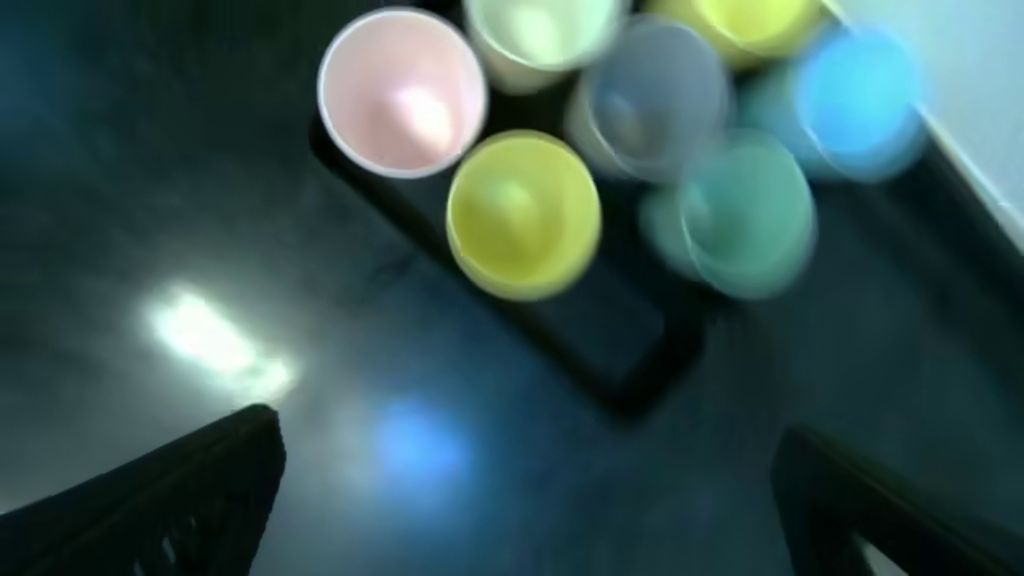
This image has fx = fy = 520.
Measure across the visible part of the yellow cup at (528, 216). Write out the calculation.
Real size ≈ 7.6 cm
Opposite edges: (445, 216), (600, 216)
Size in the image = 600 - 445 = 155 px
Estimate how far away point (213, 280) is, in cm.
31.4
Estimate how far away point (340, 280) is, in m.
0.330
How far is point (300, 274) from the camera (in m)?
0.324
